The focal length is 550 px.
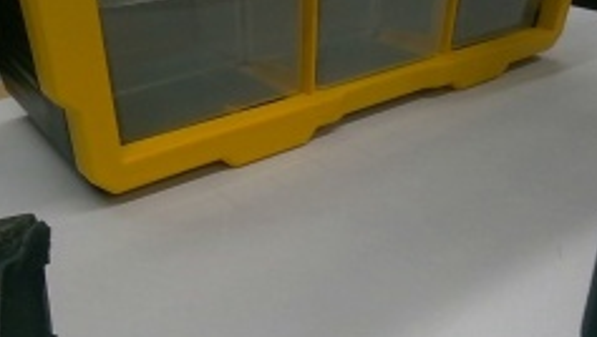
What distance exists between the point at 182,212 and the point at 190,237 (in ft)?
0.070

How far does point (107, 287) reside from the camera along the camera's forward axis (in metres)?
0.207

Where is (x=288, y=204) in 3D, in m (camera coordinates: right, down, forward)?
(-0.005, 0.018, 0.265)

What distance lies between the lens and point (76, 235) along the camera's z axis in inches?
9.33

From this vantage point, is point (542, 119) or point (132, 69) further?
point (542, 119)

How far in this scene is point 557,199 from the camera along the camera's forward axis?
277mm

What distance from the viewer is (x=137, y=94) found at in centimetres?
25.4

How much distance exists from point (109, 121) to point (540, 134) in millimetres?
252

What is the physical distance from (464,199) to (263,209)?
9.9 centimetres

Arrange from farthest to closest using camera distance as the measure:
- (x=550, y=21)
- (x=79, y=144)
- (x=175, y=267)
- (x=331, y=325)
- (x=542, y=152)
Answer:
(x=550, y=21), (x=542, y=152), (x=79, y=144), (x=175, y=267), (x=331, y=325)

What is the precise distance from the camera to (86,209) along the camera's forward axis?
10.05 inches

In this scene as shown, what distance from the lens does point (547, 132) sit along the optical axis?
34.7 cm

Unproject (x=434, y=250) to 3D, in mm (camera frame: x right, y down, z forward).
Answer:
(57, 35, 236)

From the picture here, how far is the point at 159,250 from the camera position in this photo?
0.753 feet

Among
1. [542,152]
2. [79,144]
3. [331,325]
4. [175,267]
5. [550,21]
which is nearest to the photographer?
[331,325]

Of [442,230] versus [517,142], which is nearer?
[442,230]

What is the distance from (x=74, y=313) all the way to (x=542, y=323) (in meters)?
0.171

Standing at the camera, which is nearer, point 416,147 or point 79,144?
point 79,144

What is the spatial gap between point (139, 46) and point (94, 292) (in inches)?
4.39

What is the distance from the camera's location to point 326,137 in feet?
1.093

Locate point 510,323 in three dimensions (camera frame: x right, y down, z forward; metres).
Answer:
(0.076, 0.056, 0.198)

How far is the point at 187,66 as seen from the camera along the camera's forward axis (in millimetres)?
267

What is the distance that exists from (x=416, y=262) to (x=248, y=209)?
0.268 feet
